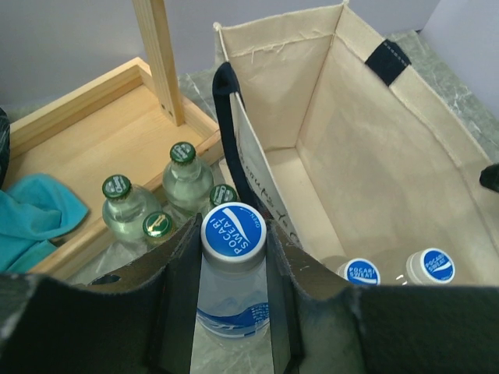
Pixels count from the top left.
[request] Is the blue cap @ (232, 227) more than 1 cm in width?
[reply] Yep
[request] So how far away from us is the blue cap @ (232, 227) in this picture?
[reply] 13.0 cm
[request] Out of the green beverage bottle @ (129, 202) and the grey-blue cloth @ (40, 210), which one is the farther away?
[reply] The grey-blue cloth
